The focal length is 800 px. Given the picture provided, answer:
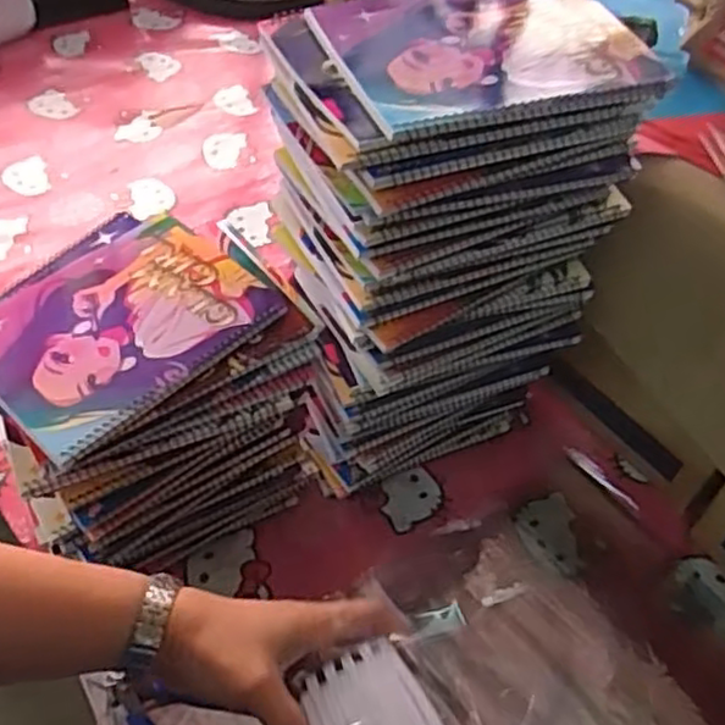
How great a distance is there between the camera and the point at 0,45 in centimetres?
116.2

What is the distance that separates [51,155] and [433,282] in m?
0.71

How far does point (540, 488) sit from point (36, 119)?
0.84 m

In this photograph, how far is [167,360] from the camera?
552 millimetres

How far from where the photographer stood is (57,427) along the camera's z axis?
1.677ft

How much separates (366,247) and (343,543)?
32.6 cm

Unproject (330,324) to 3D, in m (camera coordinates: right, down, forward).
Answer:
(-0.026, -0.031, 0.638)

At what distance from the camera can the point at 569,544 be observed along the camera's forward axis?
737mm

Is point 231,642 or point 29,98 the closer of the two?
point 231,642

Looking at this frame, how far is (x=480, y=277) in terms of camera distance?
1.881ft

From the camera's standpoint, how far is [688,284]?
24.16 inches

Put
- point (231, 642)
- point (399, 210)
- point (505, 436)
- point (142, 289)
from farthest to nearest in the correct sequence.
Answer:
point (505, 436) → point (142, 289) → point (399, 210) → point (231, 642)

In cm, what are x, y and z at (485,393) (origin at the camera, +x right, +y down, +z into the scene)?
(11.0, 2.8, 72.2)

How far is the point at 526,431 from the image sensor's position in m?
0.81

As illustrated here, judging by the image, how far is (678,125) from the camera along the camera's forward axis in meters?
0.62

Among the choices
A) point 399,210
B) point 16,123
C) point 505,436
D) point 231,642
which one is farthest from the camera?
point 16,123

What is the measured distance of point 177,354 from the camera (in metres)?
0.56

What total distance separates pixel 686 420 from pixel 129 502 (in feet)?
1.47

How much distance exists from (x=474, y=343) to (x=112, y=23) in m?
0.98

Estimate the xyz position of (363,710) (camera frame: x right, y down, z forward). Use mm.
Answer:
(0, 186, 431)

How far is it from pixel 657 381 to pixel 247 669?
429 mm

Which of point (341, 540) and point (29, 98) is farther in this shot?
point (29, 98)

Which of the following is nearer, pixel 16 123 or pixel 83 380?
pixel 83 380
